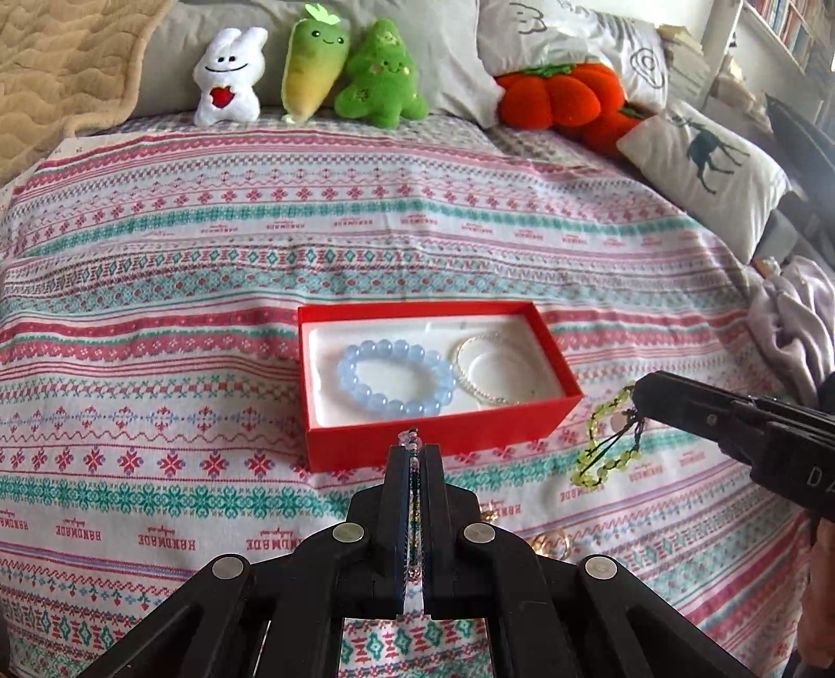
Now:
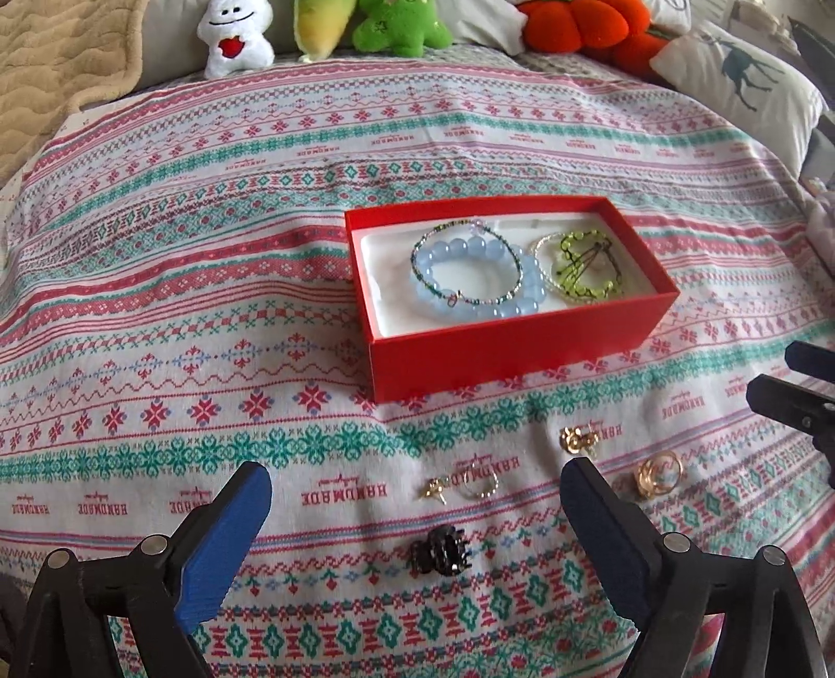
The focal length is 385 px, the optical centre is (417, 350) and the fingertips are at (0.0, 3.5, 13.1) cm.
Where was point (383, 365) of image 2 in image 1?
[317, 447]
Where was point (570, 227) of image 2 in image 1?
[495, 328]
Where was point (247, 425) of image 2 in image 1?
[206, 481]
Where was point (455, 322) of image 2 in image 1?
[378, 418]
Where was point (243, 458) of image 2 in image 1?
[202, 507]
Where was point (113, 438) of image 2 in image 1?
[92, 476]
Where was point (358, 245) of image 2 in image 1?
[306, 338]
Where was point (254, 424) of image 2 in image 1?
[212, 480]
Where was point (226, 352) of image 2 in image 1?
[191, 416]
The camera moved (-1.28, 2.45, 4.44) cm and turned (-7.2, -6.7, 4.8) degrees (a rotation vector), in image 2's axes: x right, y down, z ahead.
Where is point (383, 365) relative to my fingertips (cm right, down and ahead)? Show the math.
Same point in image 1: (317, 447)
Lens distortion: too large to triangulate
Estimated depth ≈ 17.6 cm
Right of the camera = (x - centre x) × depth / focal length = (383 - 417) × 17.6 / 385 = -1.6 cm
Down from the camera = (y - centre y) × depth / focal length = (365 - 350) × 17.6 / 385 = 0.7 cm
From the fingertips = (right, down, depth) - fingertips = (-1.6, 0.7, 17.6) - (0.0, 3.5, 13.1) = (-1.6, -2.8, 4.5) cm
Between the fingers? no
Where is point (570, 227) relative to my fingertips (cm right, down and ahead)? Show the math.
Same point in image 1: (495, 328)
Lens distortion: too large to triangulate
Estimated depth ≈ 23.6 cm
Right of the camera ≈ 10.3 cm
Down from the camera ≈ -8.3 cm
From the fingertips = (right, down, depth) - fingertips = (10.3, -8.3, 23.6) - (0.0, 3.5, 13.1) = (10.3, -11.8, 10.5) cm
Between the fingers? no
